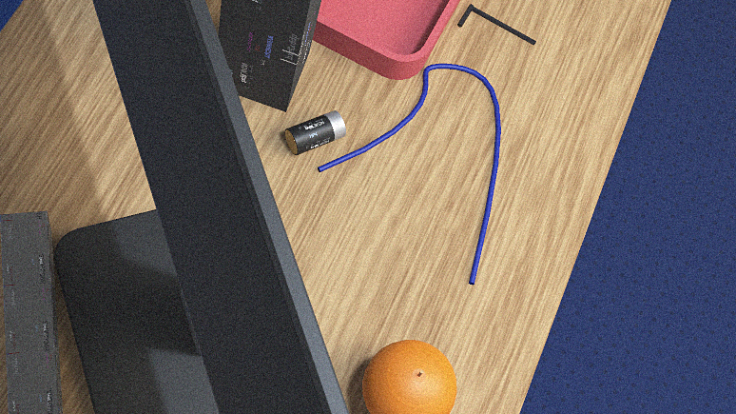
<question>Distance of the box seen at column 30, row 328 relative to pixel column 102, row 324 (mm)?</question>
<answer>63 millimeters</answer>
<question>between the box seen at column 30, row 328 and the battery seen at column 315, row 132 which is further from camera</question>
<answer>The battery is further away.</answer>
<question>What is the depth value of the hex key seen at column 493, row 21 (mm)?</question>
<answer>I'd say 1088 millimeters.</answer>
